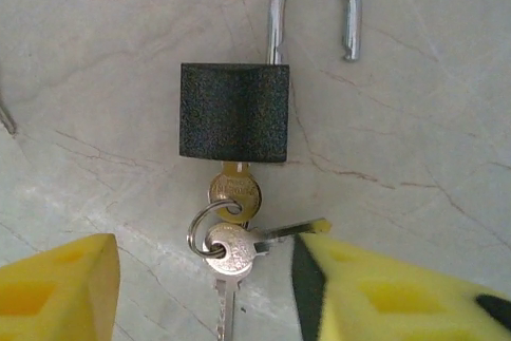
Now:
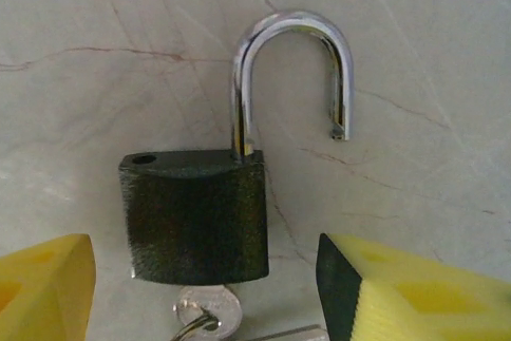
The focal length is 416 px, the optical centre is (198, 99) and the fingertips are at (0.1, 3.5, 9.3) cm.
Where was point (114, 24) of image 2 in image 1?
out of view
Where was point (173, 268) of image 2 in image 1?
[212, 144]
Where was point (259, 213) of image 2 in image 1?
[282, 106]
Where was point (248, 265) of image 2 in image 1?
[270, 148]
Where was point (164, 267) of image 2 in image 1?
[205, 144]
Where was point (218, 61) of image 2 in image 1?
out of view
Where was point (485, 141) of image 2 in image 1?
[467, 74]
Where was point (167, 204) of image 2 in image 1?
[213, 91]
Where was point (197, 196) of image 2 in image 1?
[236, 85]
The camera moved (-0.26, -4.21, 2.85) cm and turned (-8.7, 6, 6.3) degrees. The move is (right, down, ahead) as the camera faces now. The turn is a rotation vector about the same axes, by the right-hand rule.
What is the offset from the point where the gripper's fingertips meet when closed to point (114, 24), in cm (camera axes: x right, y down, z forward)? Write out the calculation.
Same point in image 1: out of view, so can't triangulate
Depth by eye ≈ 9.3 cm
Right of the camera = (x − centre x) × depth / focal length = (114 − 198) × 9.3 / 416 = -1.9 cm
Down from the camera = (y − centre y) × depth / focal length = (24 − 99) × 9.3 / 416 = -1.7 cm
Offset = (right, down, depth) − fingertips = (-1.9, -1.7, 9.3) − (0.1, 3.5, 9.3) = (-2.0, -5.2, 0.0) cm
Would the fingertips close on that exact spot? no
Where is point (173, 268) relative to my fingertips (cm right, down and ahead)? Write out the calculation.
Same point in image 1: (212, 144)
Lens distortion: small
Without the rotation = (212, 144) rotated by (8.7, -6, -6.3) degrees = (170, 81)
Disparity in y = 81 − 268 = -187 px
Pixels from centre = 81 − 99 = -18 px
Depth = (focal length × move down − pixels from centre × move ahead) / disparity = (416 × (-4.21) − (-18) × 2.85) / (-187) = (-1751.36 − (-51.3)) / (-187) = -1700.06 / (-187) = 9.1 cm
Right of the camera = (x − centre x) × depth / focal length = (173 − 198) × 9.1 / 416 = -0.5 cm
Down from the camera = (y − centre y) × depth / focal length = (268 − 99) × 9.1 / 416 = 3.7 cm
Offset = (right, down, depth) − fingertips = (-0.5, 3.7, 9.1) − (0.1, 3.5, 9.3) = (-0.6, 0.2, -0.2) cm
Would the fingertips close on that exact spot? yes
